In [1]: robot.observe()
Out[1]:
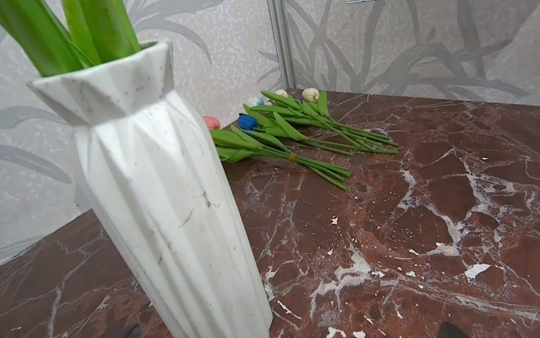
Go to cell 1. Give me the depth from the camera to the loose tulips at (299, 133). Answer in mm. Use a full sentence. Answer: The loose tulips at (299, 133) lie at roughly 606 mm from the camera.
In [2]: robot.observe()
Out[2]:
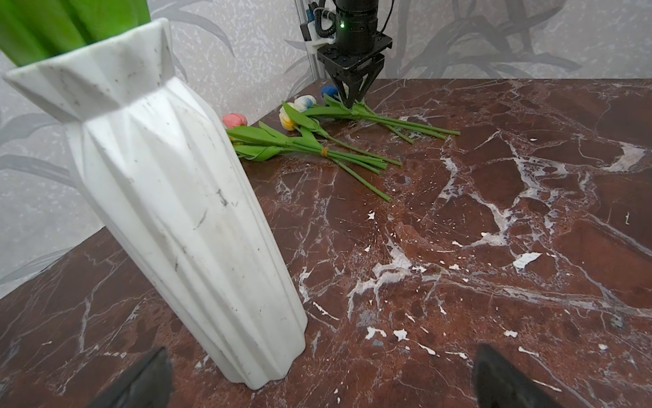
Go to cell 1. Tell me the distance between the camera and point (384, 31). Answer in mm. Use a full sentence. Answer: The depth at point (384, 31) is 668 mm.
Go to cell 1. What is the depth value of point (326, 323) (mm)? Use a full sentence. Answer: By my estimate, point (326, 323) is 269 mm from the camera.
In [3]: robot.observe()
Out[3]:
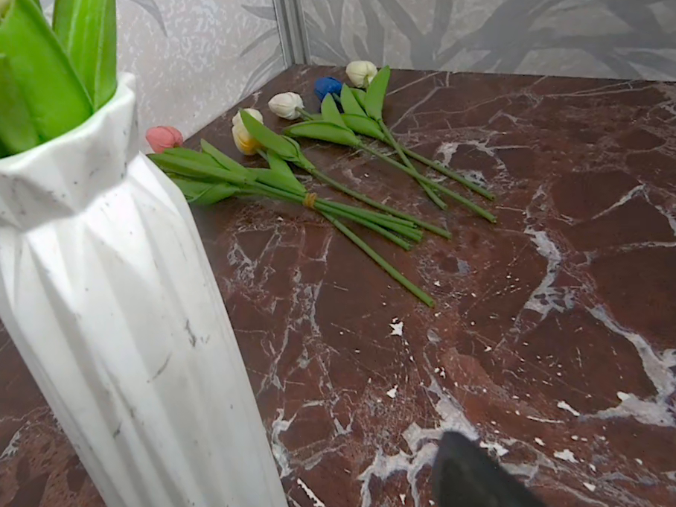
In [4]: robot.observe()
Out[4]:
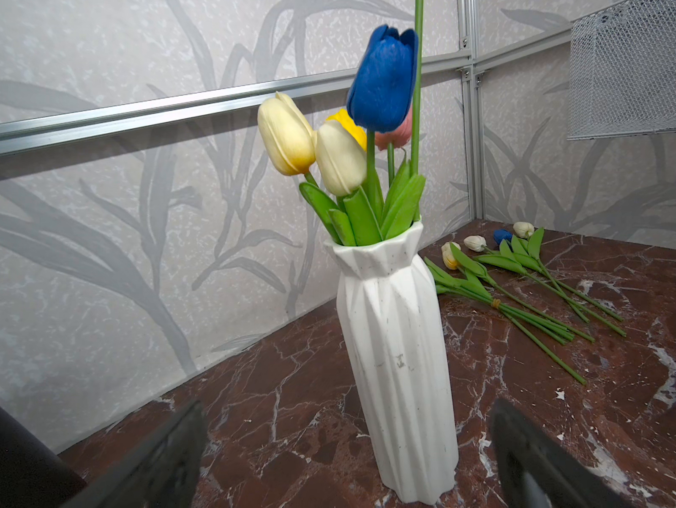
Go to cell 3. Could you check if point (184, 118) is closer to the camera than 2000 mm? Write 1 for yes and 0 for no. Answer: 1
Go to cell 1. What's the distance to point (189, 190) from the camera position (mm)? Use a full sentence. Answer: The distance between the lens and point (189, 190) is 175 mm.
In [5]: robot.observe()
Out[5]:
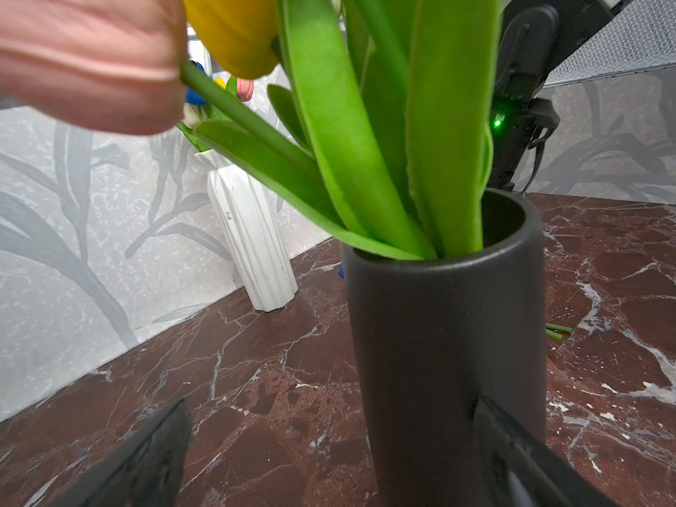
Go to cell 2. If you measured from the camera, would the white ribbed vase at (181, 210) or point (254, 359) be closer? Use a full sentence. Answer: Of the white ribbed vase at (181, 210) and point (254, 359), the camera is closer to the white ribbed vase at (181, 210).
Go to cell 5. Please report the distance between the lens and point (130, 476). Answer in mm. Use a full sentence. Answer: Point (130, 476) appears at a camera distance of 67 mm.
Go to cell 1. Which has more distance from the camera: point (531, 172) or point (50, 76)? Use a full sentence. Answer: In terms of distance to the camera, between point (50, 76) and point (531, 172) the larger belongs to point (531, 172).
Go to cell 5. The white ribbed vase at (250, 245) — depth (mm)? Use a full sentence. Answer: The depth at the white ribbed vase at (250, 245) is 412 mm.
